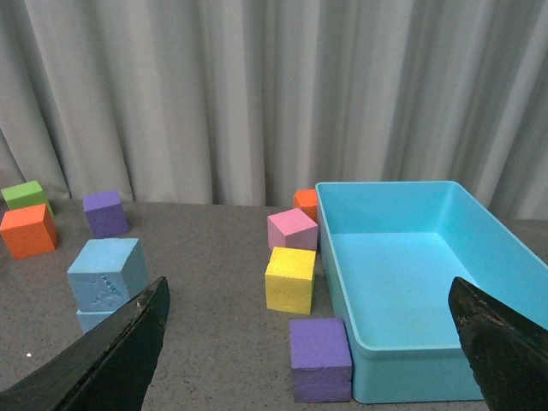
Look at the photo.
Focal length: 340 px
(1) to point at the purple cube at (320, 353) how must the gripper move in left right and up down
Answer in inches.
Solution: About 1.5 inches to the right and 8.7 inches down.
(2) With 30 inches more along my pointing direction, would I still be short of the pink cube at (292, 230)? (yes/no)
Solution: no
(3) Give the depth of the purple cube at (320, 353) relative to the camera. Answer in inches.
Solution: It's about 13.2 inches away.
